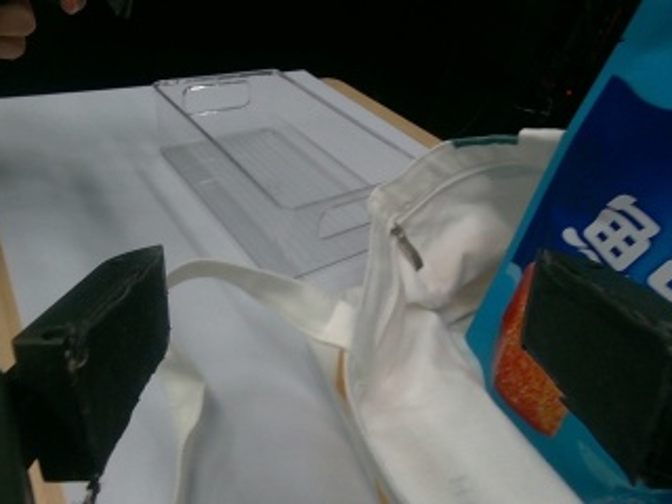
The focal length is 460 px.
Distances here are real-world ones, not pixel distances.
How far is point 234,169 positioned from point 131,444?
0.21m

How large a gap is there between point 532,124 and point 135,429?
1.94 m

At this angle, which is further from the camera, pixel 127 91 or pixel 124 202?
pixel 127 91

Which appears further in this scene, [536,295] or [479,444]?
[479,444]

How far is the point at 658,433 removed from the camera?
2.66 inches

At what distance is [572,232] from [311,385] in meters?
0.18

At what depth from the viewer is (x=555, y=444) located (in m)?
0.26

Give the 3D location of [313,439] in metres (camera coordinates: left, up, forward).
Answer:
(0.014, -0.113, 0.274)

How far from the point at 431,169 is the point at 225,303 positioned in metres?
0.18

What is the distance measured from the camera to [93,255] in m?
0.36

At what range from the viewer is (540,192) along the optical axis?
0.27m

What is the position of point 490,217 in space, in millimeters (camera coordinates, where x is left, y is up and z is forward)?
(-113, 26, 346)

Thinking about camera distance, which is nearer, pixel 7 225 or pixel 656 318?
pixel 656 318

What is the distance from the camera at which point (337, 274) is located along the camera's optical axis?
394mm

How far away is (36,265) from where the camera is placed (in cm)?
34.1

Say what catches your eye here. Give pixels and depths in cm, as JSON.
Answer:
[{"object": "packet", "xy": [652, 211], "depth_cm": 21.9}]

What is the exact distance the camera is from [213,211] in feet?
1.41

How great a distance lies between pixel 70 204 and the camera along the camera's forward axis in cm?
40.4
